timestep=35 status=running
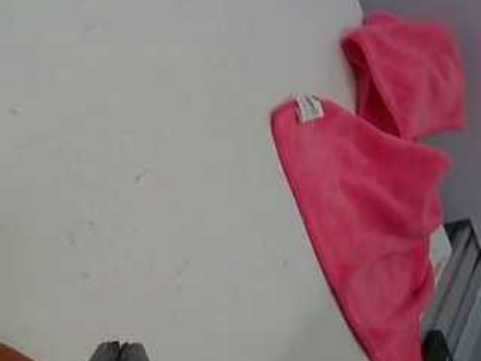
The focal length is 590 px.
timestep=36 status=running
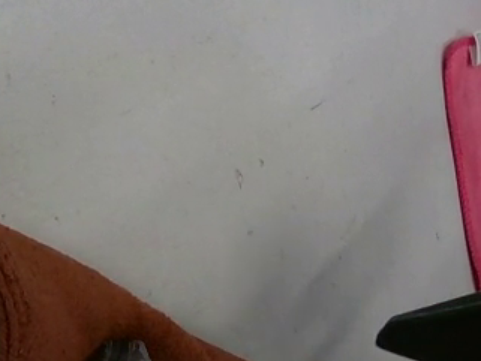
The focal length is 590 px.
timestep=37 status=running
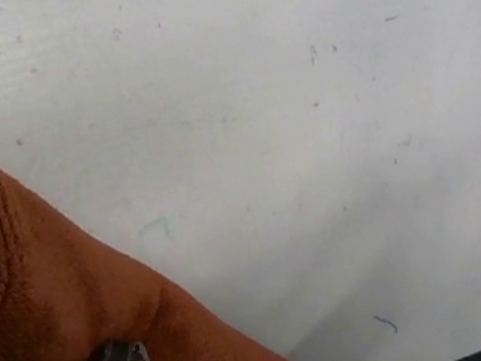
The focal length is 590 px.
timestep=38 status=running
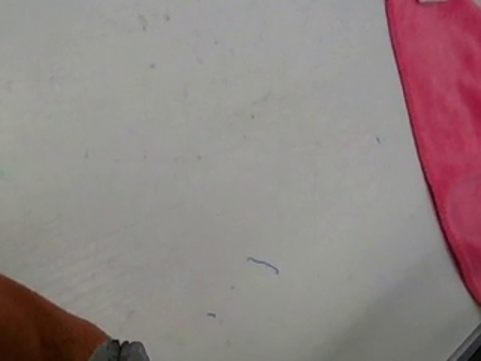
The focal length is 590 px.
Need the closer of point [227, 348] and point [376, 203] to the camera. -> point [227, 348]
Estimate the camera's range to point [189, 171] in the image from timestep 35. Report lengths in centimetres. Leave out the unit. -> 36.3
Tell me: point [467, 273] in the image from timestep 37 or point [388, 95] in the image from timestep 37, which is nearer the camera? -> point [388, 95] in the image from timestep 37
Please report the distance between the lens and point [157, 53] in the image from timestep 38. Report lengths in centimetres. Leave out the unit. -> 28.1
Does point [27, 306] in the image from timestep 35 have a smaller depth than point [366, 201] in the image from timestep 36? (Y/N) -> Y
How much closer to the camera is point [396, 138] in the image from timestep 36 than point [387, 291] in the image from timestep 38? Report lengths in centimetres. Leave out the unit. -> 5.9
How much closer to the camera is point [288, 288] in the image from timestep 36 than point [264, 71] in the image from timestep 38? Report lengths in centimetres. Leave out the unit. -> 9.8
